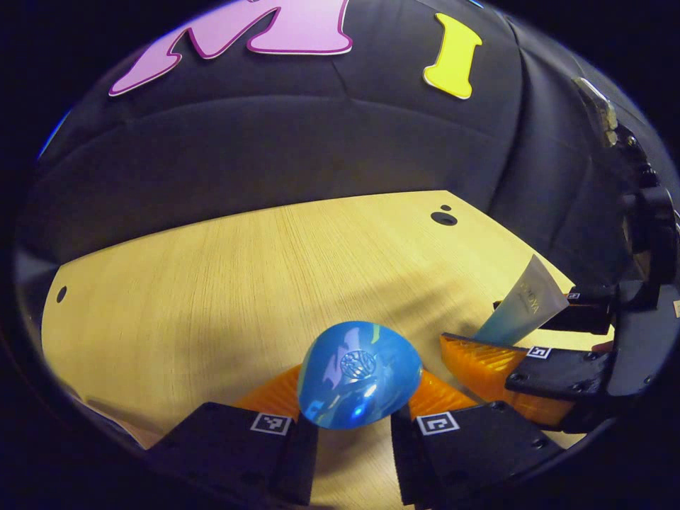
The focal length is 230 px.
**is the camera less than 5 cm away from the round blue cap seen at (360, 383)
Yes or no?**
no

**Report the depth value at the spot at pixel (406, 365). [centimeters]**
Estimated at 8.7 cm.

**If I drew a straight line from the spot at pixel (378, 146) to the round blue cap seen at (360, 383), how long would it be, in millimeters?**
I'd say 408 mm.

